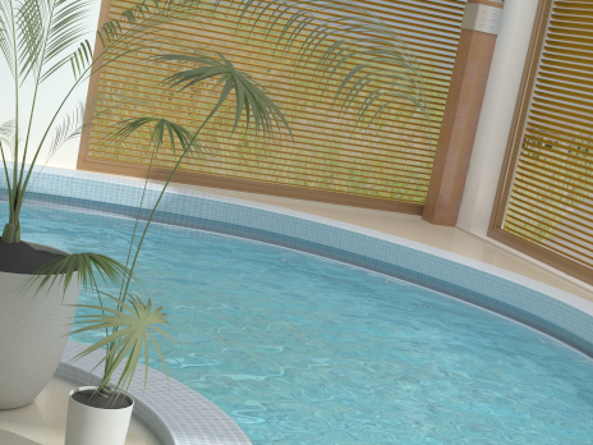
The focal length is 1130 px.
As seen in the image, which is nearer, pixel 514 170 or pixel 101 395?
pixel 101 395

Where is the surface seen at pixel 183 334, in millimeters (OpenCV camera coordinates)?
(-749, 741, 7488)

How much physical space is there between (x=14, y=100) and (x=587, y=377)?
20.6ft

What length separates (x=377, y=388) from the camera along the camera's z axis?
23.3ft

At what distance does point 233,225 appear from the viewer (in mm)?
11279

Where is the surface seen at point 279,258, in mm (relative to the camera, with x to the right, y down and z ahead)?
(-161, 341, 10563)

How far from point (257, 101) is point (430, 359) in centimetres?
444

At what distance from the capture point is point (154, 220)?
1122cm

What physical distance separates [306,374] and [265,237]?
4223mm

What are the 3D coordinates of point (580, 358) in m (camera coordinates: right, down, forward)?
(2.24, 1.07, 8.90)

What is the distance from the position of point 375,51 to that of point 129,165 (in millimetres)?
8483

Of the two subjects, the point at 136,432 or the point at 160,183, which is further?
the point at 160,183

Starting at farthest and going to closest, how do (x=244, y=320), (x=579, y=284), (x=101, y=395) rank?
1. (x=579, y=284)
2. (x=244, y=320)
3. (x=101, y=395)

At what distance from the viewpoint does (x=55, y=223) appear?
10.3m

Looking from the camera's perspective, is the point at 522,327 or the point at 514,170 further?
the point at 514,170

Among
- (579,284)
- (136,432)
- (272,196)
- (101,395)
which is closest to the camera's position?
(101,395)

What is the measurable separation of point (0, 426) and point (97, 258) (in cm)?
93

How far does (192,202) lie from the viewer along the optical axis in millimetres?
11124

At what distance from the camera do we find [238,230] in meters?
11.3

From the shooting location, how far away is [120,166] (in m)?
12.0

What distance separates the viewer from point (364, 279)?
10.4 meters

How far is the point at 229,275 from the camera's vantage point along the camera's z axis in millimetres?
9481

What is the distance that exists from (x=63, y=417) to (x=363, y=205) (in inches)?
329
